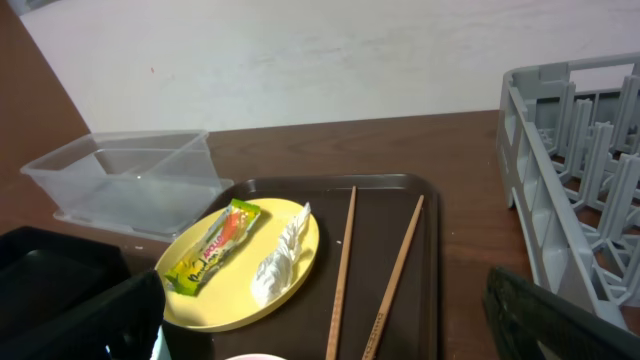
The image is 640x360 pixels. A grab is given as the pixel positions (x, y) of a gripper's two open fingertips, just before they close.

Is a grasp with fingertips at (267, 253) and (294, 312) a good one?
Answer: Yes

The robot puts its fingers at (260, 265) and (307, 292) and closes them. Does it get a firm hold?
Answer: Yes

